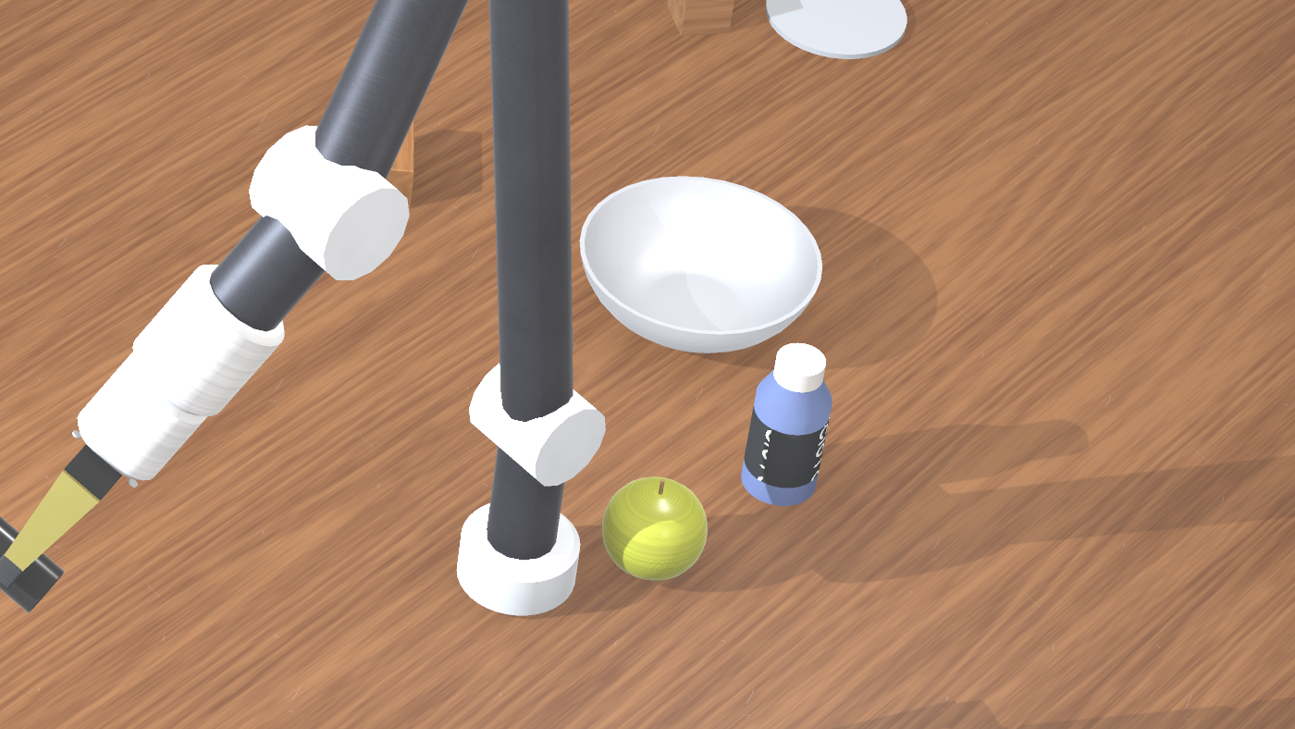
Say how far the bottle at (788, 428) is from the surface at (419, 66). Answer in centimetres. 56
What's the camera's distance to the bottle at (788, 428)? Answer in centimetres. 259
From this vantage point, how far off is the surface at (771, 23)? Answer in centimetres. 300
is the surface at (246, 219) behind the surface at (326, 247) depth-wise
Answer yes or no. Yes.
